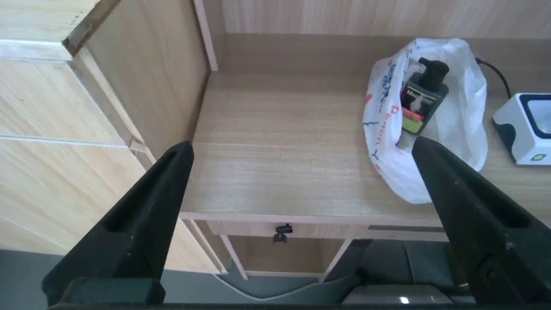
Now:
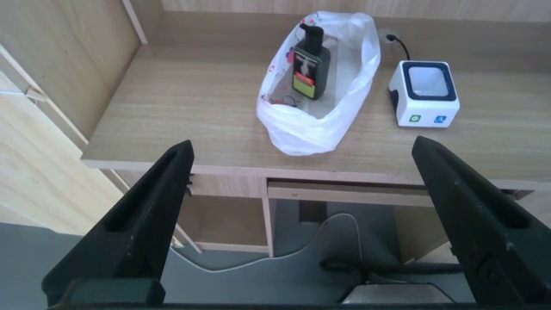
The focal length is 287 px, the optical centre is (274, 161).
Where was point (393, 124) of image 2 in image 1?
[507, 162]
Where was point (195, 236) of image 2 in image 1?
[246, 265]
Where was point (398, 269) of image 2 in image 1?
[453, 293]
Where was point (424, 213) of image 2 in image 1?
hidden
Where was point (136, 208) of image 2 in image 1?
on the gripper
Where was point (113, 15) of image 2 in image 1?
[192, 44]
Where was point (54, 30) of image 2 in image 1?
[153, 70]
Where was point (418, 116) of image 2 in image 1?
[543, 155]
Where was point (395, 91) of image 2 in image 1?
[508, 126]
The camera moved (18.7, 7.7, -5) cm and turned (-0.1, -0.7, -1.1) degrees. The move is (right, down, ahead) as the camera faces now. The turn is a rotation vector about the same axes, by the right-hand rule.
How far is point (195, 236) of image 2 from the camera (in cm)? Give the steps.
Match in image 1: (246, 265)
Lens distortion: small
Corrected for the turn = (246, 265) rotated by (0.1, 0.7, 1.1) degrees = (248, 264)
Shift in x = 248 - 195 = 53 px
Pixels from centre = 248 - 274 = -26 px
Depth = (focal length * move right - pixels from centre * move ahead) / shift = (287 * 18.7 - (-26) * (-5)) / 53 = (5366.9 - 130) / 53 = 5236.9 / 53 = 98.8 cm
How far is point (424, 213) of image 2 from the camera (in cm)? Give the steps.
Match in image 1: hidden, so can't triangulate
Depth ≈ 94.4 cm
